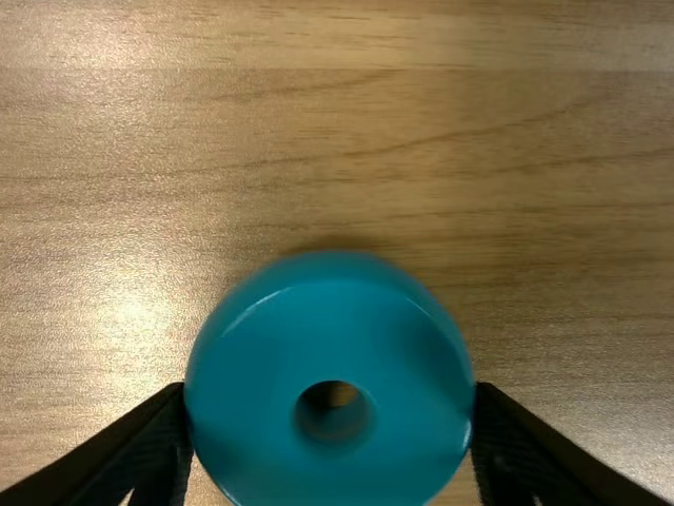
Length of the straight line joining the point at (253, 388) and the point at (96, 205)?
A. 3.1 cm B. 5.4 cm
B
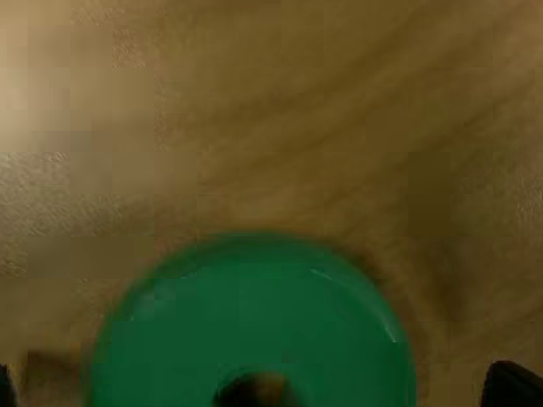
Length of the straight line joining the point at (398, 243) and the point at (31, 352)?
A. 1.6 cm B. 3.4 cm C. 7.5 cm D. 0.7 cm
C
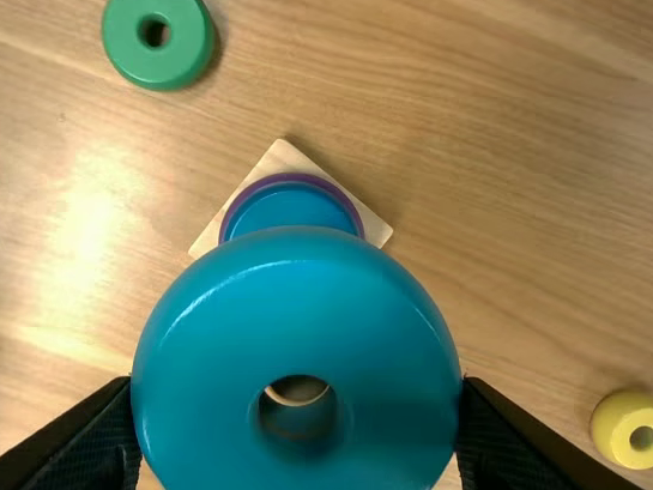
Length of the straight line joining the point at (66, 346) and the point at (58, 16)?
A. 19.4 cm B. 13.7 cm
A
